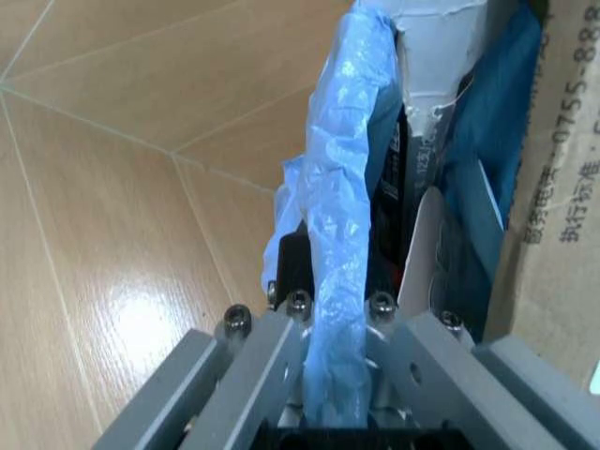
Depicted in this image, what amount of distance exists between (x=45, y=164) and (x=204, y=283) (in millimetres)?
193

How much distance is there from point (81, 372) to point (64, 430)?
0.116 ft

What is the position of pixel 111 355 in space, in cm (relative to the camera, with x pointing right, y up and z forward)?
(-17.3, -9.1, 28.1)

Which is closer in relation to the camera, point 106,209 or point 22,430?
point 22,430

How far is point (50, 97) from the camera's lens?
0.340 m

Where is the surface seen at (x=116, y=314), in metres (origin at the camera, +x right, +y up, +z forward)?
(-0.174, -0.064, 0.292)

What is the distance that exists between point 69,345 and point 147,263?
0.084 m

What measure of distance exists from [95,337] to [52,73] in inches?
9.40

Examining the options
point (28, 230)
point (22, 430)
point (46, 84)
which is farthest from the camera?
point (46, 84)

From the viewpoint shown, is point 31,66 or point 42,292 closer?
point 42,292

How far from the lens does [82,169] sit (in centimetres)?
32.4

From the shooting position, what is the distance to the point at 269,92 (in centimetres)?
40.1

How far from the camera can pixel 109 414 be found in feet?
0.882

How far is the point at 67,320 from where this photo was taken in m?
0.282

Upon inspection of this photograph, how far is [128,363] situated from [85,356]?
0.037 meters

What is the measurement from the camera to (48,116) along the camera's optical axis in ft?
1.093

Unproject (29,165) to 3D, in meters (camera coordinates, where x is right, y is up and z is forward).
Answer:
(-0.279, 0.047, 0.314)

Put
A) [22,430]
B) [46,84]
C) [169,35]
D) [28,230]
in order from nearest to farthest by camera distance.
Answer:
1. [22,430]
2. [28,230]
3. [46,84]
4. [169,35]

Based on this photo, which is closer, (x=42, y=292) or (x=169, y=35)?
(x=42, y=292)

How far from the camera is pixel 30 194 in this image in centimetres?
30.6

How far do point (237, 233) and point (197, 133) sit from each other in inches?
4.21

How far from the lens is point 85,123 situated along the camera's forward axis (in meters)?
0.340

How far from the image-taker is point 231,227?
0.339 m
